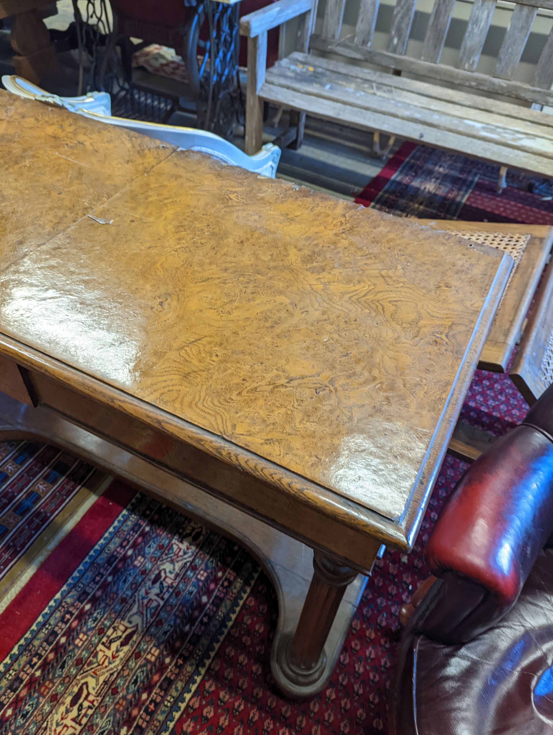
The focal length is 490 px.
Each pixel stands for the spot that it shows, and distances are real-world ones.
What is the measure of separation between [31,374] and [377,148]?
2.62 metres

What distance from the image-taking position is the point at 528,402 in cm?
109

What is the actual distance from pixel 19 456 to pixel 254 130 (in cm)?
179

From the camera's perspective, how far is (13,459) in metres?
1.49

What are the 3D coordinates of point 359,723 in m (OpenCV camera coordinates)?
(0.18, 0.78, 1.08)

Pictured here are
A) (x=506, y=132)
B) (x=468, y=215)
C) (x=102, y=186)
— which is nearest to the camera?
(x=102, y=186)

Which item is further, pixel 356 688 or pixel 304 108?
pixel 304 108

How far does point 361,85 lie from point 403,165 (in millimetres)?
671

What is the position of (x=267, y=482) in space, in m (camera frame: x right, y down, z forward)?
(-0.01, 0.14, 0.62)

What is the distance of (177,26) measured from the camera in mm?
2710

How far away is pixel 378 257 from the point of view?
93 cm

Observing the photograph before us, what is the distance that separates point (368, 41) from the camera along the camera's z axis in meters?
2.42

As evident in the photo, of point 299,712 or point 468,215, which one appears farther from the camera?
point 468,215

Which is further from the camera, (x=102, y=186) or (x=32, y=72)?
(x=32, y=72)

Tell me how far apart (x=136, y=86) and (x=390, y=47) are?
1.71 m

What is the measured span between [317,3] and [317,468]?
2840 mm

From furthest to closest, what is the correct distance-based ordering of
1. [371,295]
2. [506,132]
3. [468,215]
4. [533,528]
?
[468,215] > [506,132] > [371,295] > [533,528]

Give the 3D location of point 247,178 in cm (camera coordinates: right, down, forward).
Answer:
(-7, -42, 109)

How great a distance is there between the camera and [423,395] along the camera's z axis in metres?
0.71

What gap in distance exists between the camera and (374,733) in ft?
3.51

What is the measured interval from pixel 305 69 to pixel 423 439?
2325mm

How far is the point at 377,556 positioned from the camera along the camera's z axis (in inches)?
25.7

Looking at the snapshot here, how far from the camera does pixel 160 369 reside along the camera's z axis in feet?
2.35
